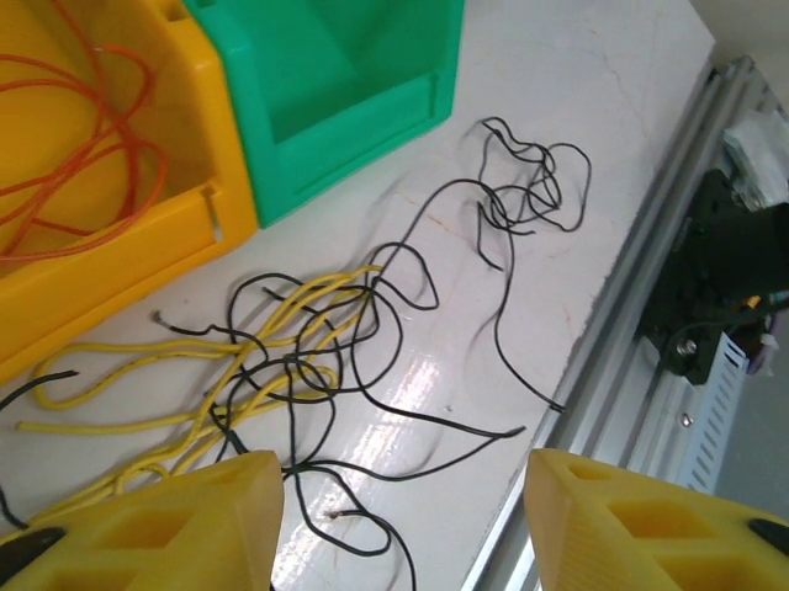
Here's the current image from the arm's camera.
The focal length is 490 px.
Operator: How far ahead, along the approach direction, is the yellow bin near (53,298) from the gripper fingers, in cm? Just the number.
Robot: 5.2
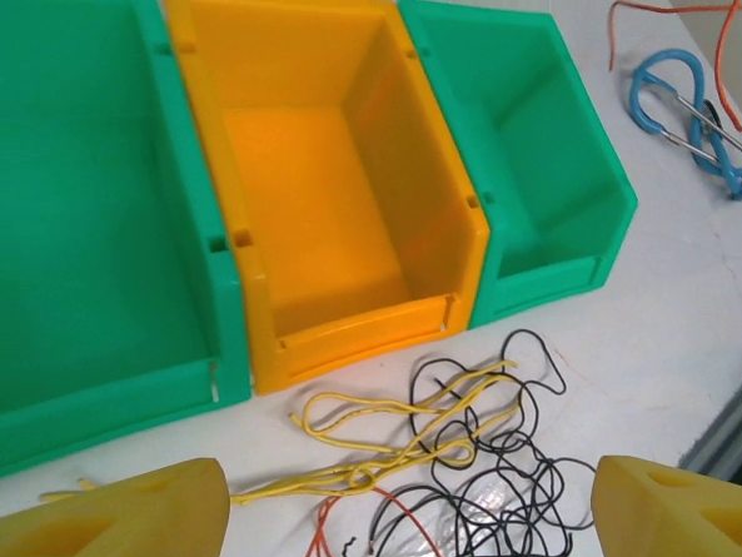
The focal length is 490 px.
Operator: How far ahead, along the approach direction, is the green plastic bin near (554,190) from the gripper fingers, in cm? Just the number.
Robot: 25.9
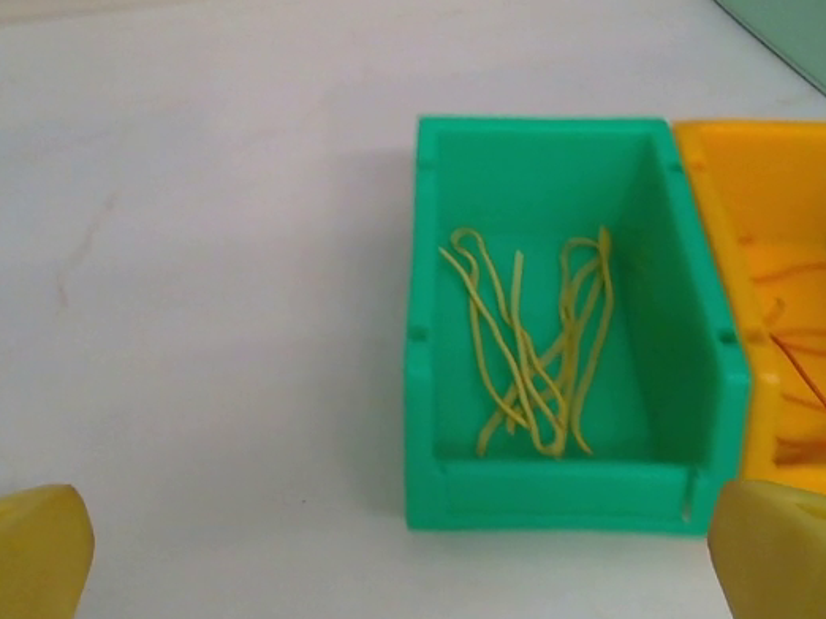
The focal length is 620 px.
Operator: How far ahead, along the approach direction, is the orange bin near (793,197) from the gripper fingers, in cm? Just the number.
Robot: 23.7
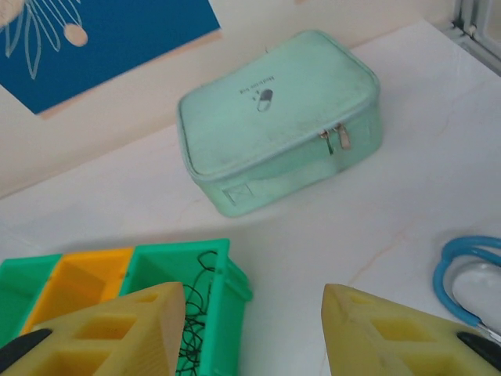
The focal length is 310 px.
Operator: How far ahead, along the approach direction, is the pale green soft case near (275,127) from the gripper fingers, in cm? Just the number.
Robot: 29.7
